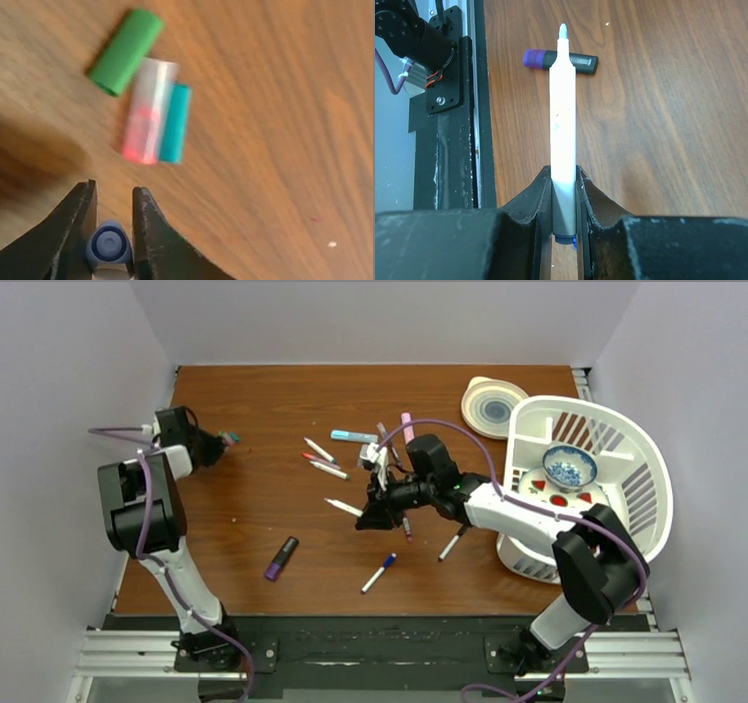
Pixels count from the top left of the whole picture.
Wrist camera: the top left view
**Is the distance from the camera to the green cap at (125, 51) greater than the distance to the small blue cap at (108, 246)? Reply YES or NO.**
YES

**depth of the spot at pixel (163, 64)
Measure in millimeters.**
Roughly 157 mm

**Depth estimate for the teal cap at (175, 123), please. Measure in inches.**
Roughly 6.7 in

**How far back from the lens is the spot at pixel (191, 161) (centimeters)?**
Roughly 19.8 cm

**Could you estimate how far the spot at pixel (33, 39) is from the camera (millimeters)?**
Roughly 131 mm

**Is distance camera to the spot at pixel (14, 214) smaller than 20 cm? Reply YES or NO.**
YES

